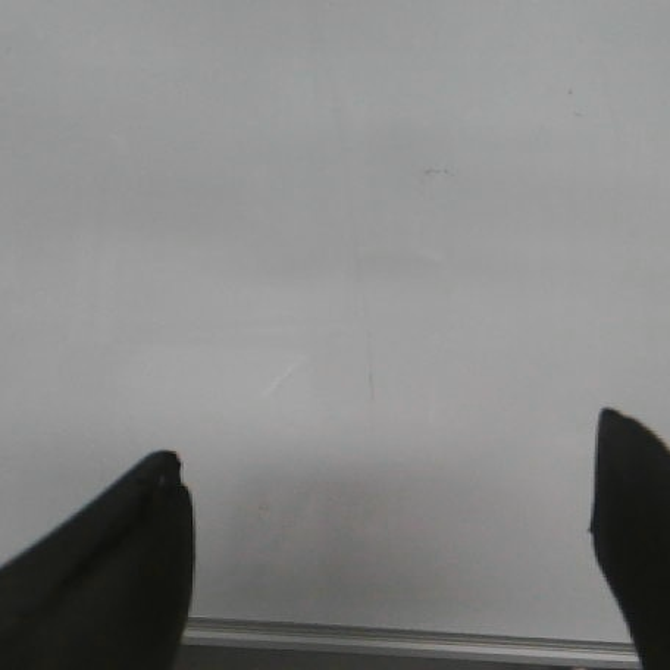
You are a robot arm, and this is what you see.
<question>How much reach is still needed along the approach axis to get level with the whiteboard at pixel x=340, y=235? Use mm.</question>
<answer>170</answer>
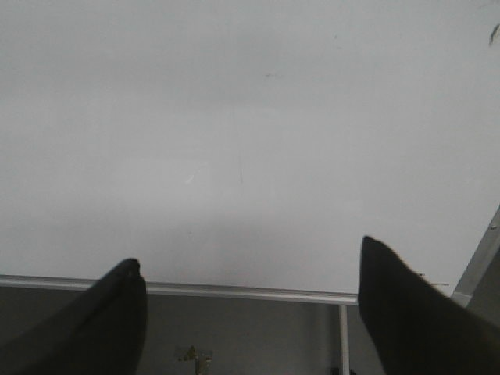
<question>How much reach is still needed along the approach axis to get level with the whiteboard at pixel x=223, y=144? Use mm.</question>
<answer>215</answer>
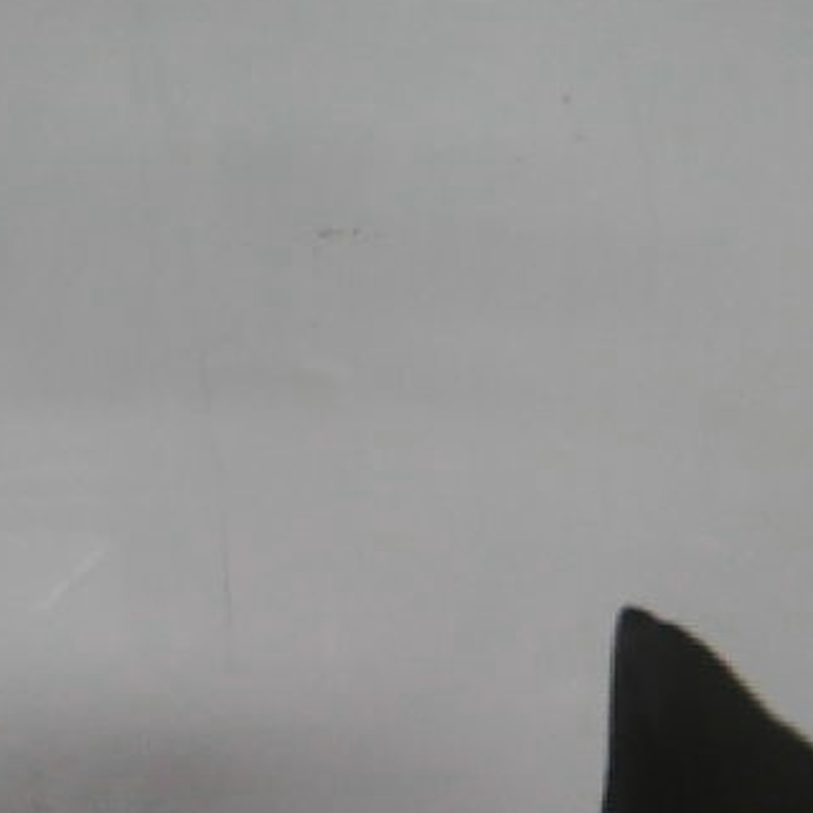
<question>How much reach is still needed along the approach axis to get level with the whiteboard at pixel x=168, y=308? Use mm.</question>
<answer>169</answer>
